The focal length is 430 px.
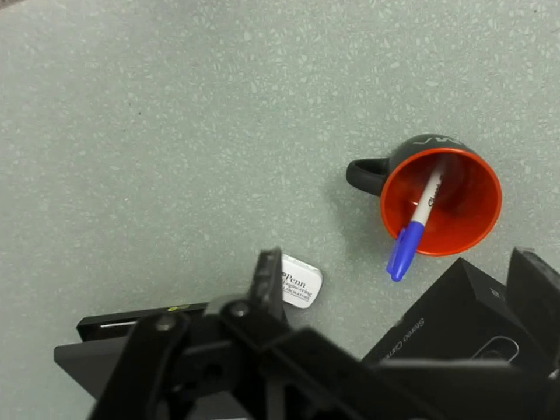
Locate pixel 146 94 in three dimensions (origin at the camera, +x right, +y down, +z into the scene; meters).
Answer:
(-0.129, -0.113, 0.428)

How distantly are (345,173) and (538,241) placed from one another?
19.9cm

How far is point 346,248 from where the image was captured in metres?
0.447

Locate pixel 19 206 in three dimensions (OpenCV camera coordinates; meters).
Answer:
(-0.298, -0.004, 0.515)

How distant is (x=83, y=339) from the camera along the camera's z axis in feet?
1.799

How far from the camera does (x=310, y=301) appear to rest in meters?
0.464

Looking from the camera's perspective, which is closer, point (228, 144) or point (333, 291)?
point (228, 144)

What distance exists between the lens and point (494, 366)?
9.3 centimetres

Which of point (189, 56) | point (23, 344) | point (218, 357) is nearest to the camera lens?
point (218, 357)

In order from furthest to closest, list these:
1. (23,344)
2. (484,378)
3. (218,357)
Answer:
1. (23,344)
2. (218,357)
3. (484,378)

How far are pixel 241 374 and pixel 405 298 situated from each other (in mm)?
372

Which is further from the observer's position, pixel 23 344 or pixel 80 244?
pixel 23 344

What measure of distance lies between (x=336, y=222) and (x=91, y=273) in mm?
306

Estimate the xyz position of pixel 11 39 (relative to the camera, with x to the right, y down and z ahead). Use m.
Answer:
(-0.260, -0.166, 0.437)

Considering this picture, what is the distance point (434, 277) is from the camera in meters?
0.438

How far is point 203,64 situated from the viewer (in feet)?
1.329

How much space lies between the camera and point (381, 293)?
0.458 metres

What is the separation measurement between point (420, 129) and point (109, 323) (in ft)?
1.407

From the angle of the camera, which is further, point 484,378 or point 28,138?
point 28,138

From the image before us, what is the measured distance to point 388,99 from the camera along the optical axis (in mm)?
380

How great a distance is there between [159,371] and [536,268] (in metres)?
0.118

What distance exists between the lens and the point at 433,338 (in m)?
0.391

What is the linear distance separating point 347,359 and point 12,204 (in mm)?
534
